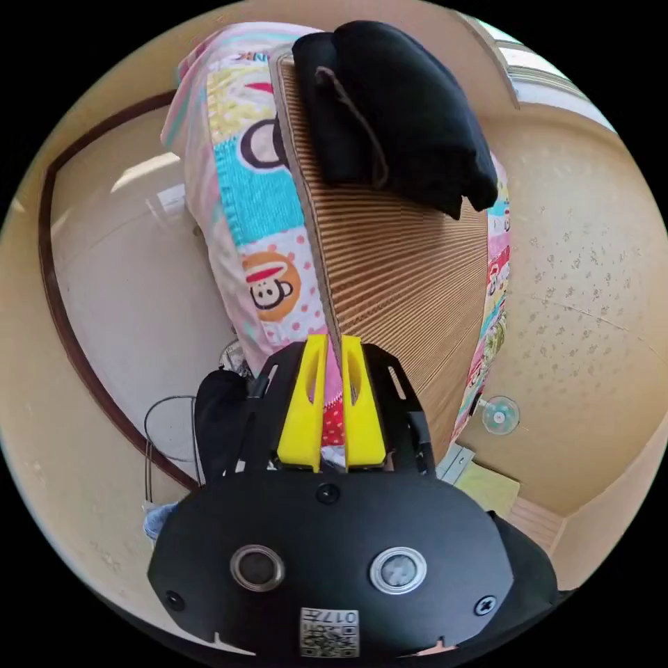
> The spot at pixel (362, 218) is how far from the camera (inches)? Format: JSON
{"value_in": 8.5}
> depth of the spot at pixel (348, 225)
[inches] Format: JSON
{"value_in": 8.2}
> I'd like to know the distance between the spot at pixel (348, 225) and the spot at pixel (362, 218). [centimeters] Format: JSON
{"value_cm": 2.6}
